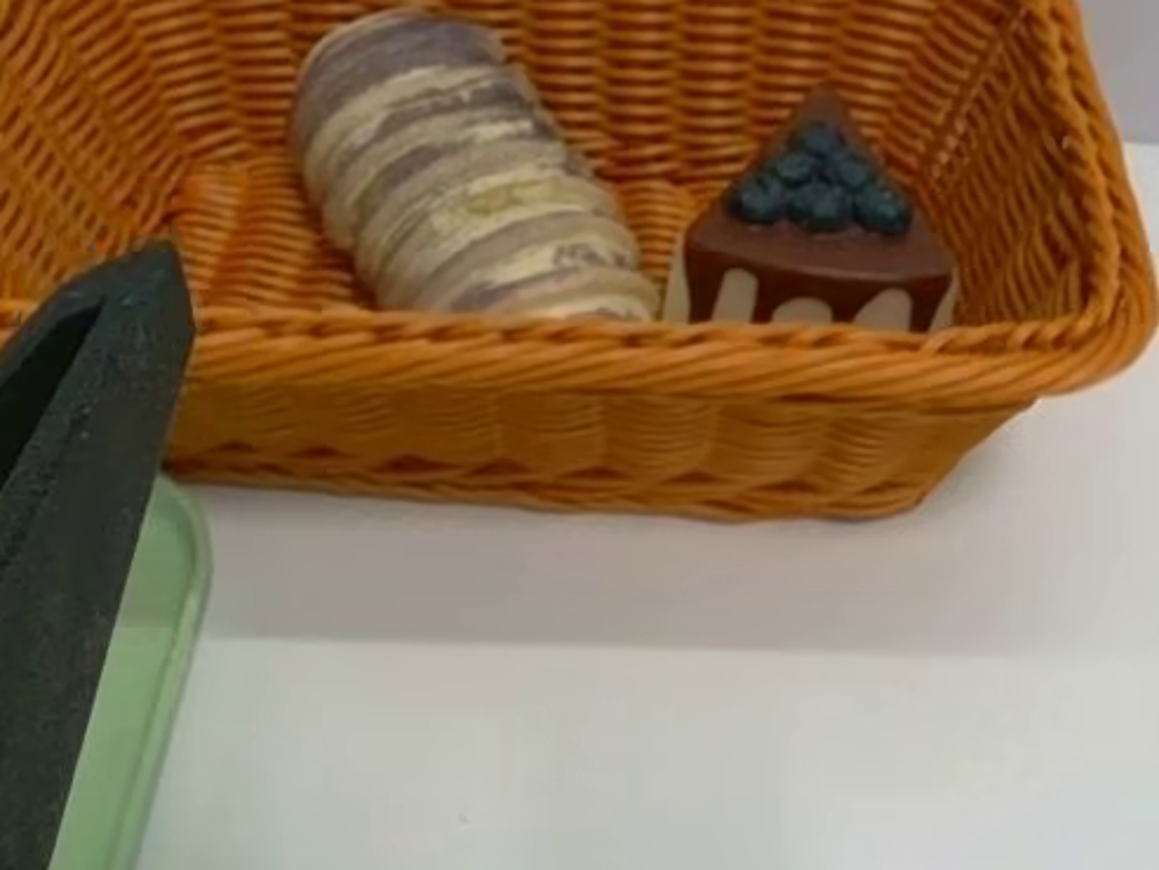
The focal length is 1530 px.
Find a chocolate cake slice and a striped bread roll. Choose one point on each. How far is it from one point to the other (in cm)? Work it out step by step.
Chocolate cake slice: pixel (819, 241), depth ≈ 38.4 cm
Striped bread roll: pixel (459, 170), depth ≈ 40.2 cm
Offset across the image ≈ 9.4 cm
Depth offset = 40.2 − 38.4 = 1.8 cm
Straight-line distance = √(offset across the image² + depth offset²) = √(9.4² + 1.8²) = 9.6 cm
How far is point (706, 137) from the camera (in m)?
0.478
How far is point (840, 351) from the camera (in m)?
0.316
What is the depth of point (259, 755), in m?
0.346
